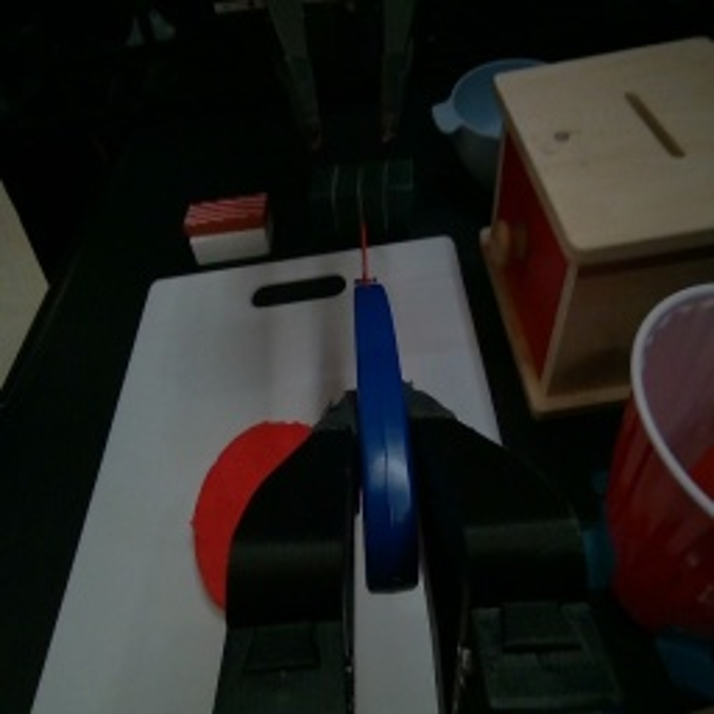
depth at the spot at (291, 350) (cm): 36
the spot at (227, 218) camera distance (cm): 41
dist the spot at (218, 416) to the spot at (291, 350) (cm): 7
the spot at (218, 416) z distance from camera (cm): 33
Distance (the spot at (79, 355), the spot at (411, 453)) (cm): 37
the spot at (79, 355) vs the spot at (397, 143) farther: spot at (397, 143)
